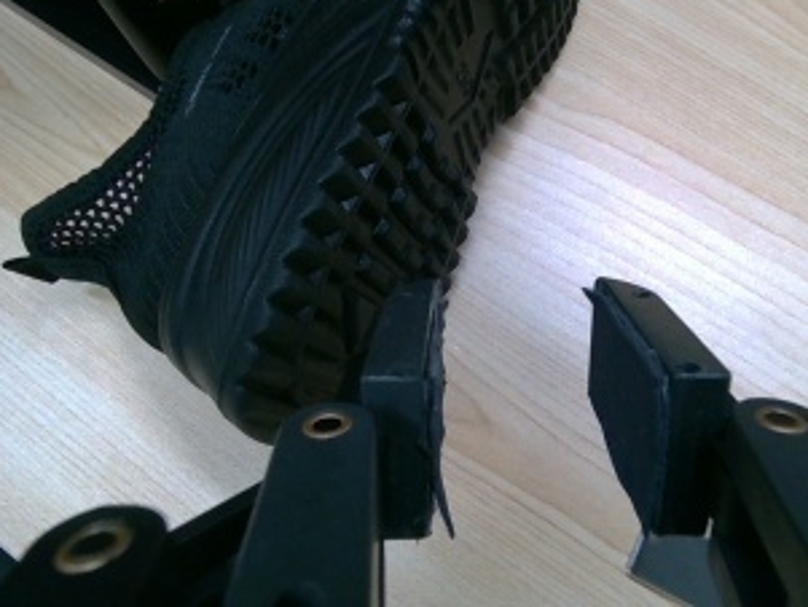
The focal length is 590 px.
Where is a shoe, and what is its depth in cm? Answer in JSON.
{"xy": [277, 202], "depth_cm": 13.1}
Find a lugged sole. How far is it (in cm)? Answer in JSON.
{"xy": [363, 224], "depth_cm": 14.6}
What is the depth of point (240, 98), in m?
0.150
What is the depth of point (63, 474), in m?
0.190
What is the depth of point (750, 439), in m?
0.066
